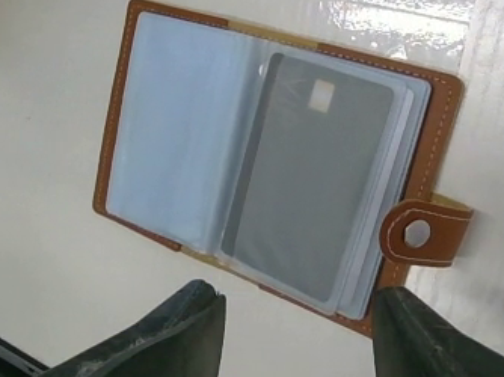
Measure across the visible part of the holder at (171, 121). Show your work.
True span ≈ 9.9 cm
Edges: (255, 282), (317, 41)
Span in the image = √((317 − 255)² + (282 − 41)²) = 249 px
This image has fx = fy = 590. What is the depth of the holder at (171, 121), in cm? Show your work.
Depth = focal length × true span / span in the image = 590 × 9.9 / 249 = 23.5 cm
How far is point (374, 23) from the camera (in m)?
0.216
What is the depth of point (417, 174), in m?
0.213
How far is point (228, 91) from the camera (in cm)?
24.0
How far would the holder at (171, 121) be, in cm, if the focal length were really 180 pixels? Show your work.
Depth = focal length × true span / span in the image = 180 × 9.9 / 249 = 7.2 cm
